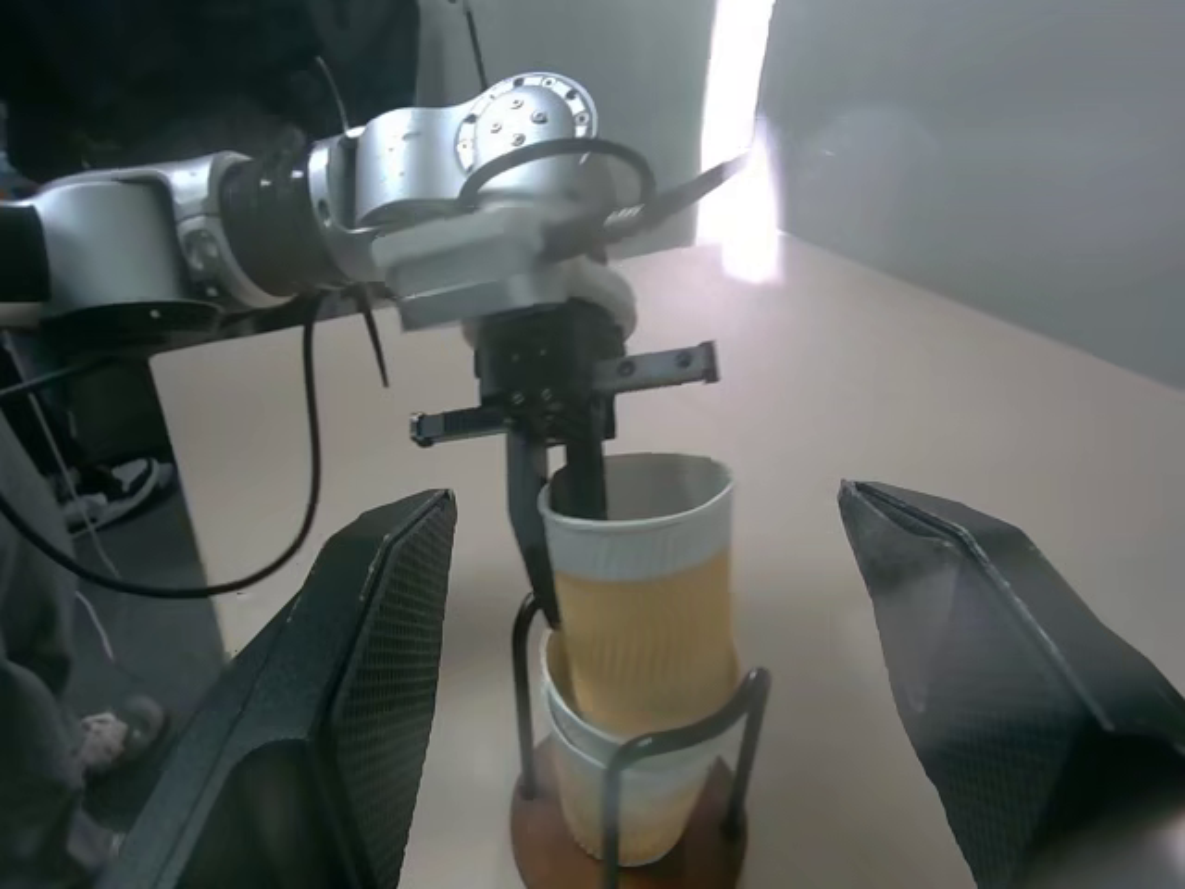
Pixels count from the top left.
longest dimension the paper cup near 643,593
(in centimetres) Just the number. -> 9.3
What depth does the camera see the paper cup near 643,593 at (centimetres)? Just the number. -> 22.2
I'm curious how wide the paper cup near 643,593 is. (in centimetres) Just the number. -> 5.6
